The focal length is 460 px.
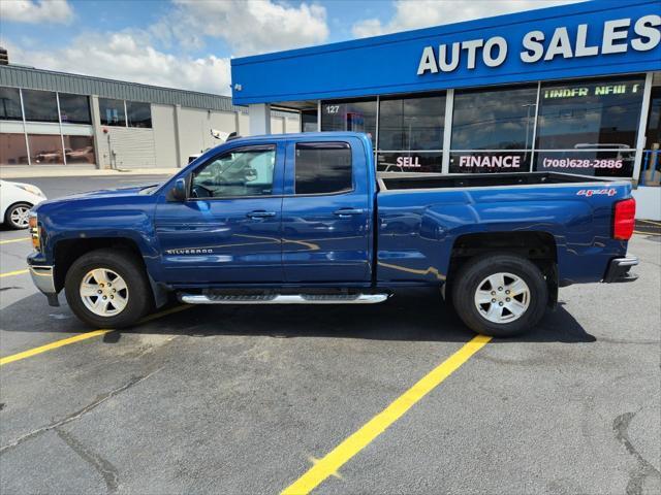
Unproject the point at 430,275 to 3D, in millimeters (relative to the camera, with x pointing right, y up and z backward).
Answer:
(948, -270, -4363)

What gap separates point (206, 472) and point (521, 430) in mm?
1967

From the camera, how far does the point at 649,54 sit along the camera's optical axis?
33.3 ft

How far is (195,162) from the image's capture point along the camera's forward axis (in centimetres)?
440

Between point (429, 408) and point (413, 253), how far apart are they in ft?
4.99

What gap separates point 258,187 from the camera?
4.46 metres

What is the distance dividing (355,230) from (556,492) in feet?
8.30

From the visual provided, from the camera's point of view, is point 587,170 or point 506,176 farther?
point 587,170

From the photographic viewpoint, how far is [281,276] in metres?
4.48

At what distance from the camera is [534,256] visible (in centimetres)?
442

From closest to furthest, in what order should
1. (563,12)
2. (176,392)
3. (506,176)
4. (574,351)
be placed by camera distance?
(176,392)
(574,351)
(506,176)
(563,12)

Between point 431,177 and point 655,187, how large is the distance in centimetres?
843

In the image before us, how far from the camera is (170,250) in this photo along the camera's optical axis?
4.43 m

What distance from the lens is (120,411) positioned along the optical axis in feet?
10.6

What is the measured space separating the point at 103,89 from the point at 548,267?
38141mm

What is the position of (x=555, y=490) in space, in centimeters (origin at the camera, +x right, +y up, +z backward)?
(118, -128, -242)

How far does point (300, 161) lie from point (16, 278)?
5.04 metres

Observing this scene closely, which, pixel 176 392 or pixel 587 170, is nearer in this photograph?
pixel 176 392

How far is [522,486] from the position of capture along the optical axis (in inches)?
96.7

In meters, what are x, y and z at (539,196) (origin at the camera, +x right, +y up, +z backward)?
(1.85, 0.45, -4.05)

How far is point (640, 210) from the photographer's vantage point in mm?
11406

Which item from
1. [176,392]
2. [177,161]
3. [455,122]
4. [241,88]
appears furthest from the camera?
[177,161]

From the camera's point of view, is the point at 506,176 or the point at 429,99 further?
the point at 429,99
